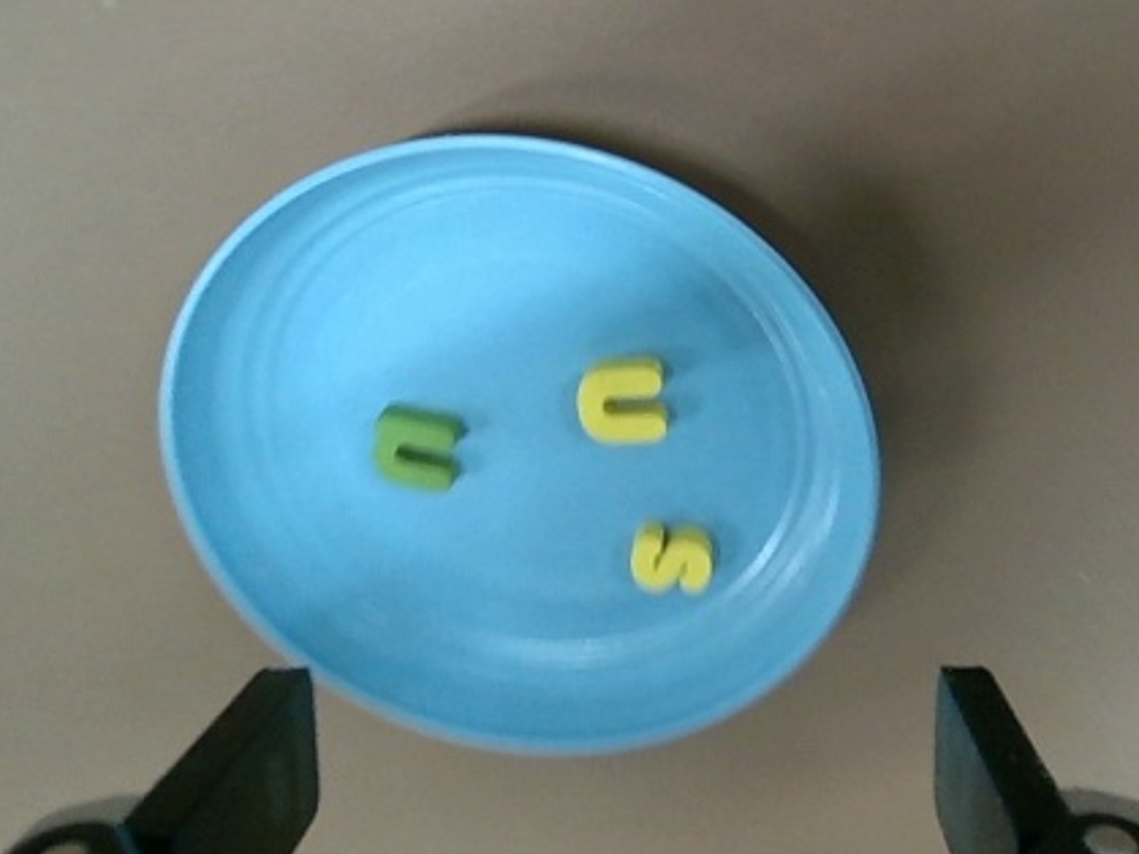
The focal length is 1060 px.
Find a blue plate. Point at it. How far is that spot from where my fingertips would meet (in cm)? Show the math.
Where the fingertips would meet: at (630, 690), depth ≈ 16.4 cm
Blue plate: at (449, 278), depth ≈ 28.7 cm
Ahead = object depth − fingertip depth = 28.7 − 16.4 = 12.3 cm
Right of the fingertips ≈ -5.7 cm
Down from the fingertips ≈ -6.6 cm
Straight-line distance = √(ahead² + right² + down²) = √(12.3² + (-5.7)² + (-6.6)²) = 15.1 cm
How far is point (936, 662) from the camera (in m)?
0.338
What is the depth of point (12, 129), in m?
0.282
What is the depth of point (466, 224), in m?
0.278
